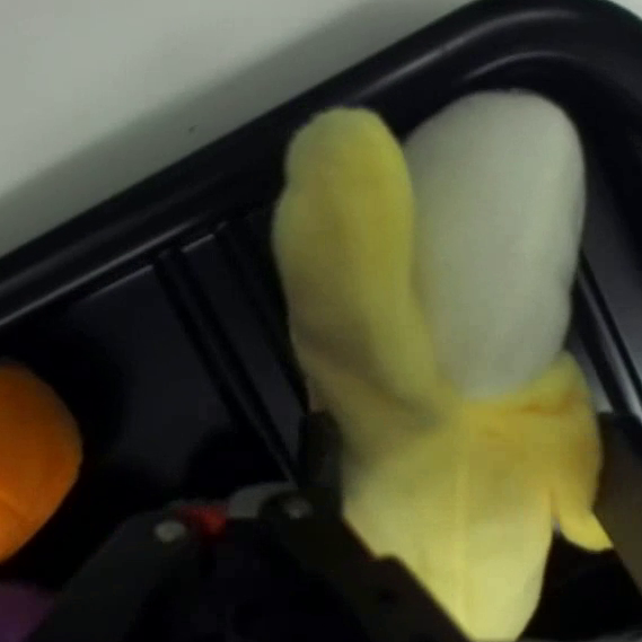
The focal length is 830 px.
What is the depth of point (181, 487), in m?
0.221
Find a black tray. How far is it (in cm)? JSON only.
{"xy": [133, 302], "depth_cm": 20.9}
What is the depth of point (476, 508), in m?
0.160
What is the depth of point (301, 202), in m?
0.152
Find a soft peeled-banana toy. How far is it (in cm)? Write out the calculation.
Pixel: (429, 226)
Edge pixels: (307, 379), (573, 361)
Size in the image = √((573 − 307)² + (379 − 361)²) = 267 px
Actual size ≈ 5.4 cm
Depth = focal length × actual size / size in the image = 830 × 5.4 / 267 = 16.8 cm
